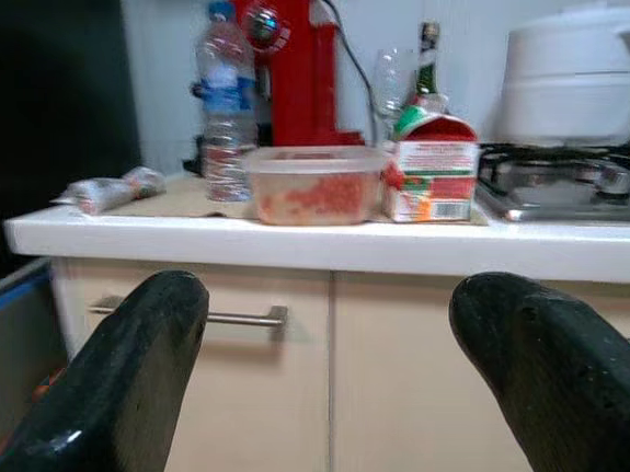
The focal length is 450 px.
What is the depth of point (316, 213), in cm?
41.3
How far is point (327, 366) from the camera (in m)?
0.455
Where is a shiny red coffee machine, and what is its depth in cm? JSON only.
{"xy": [293, 46], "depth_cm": 71.0}
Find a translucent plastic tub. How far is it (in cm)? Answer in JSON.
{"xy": [302, 185], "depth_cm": 40.1}
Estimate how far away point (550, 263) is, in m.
0.369
